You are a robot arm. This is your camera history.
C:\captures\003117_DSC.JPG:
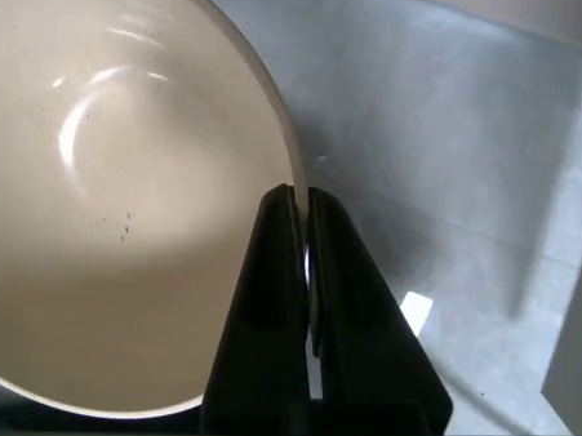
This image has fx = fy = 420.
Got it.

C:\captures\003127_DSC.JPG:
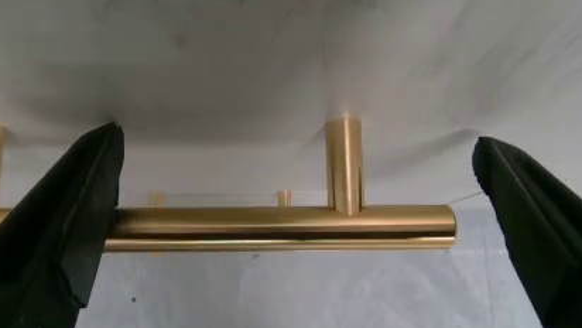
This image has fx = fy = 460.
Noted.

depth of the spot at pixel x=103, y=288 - 501 millimeters
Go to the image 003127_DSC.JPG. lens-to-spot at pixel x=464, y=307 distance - 514 millimeters
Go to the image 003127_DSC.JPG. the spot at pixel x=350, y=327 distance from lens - 504 millimeters
